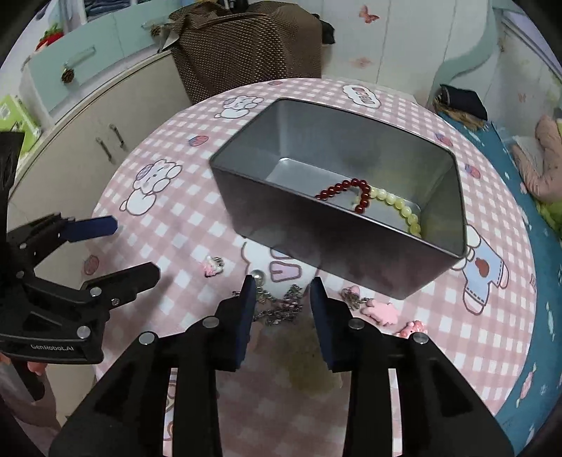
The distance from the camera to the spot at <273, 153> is eighteen centimetres.
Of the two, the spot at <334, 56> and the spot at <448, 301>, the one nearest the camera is the spot at <448, 301>.
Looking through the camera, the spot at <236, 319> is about eight centimetres away.
